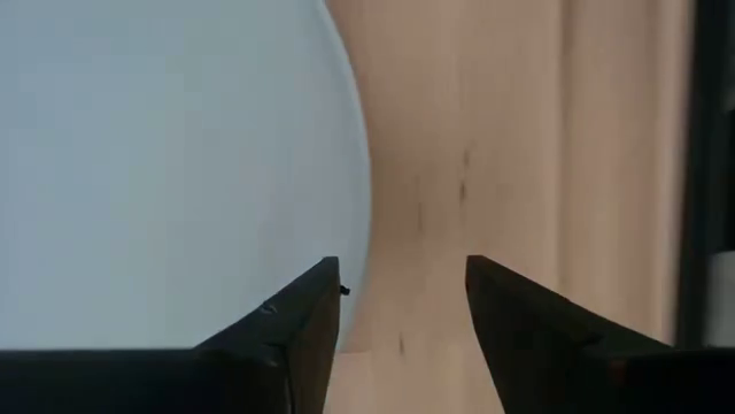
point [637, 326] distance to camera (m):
0.172
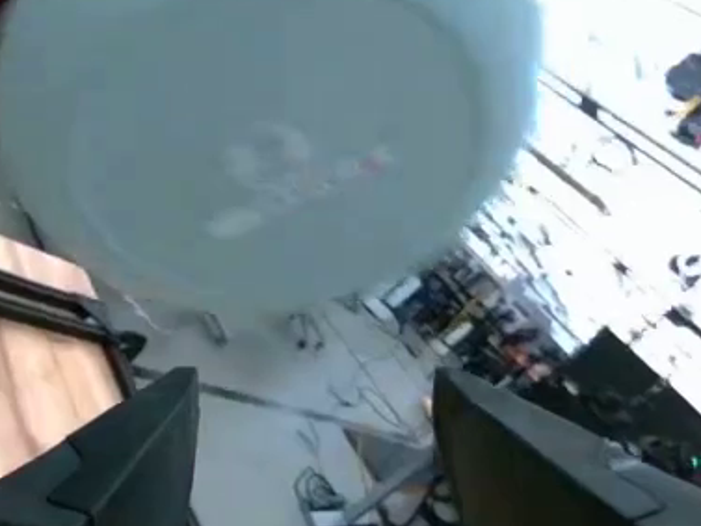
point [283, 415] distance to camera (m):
3.252
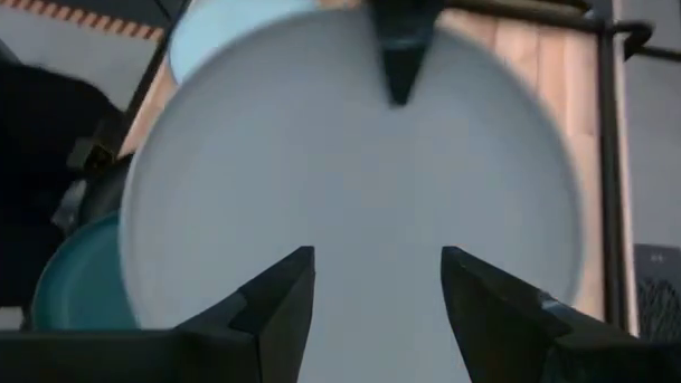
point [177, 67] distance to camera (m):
0.603
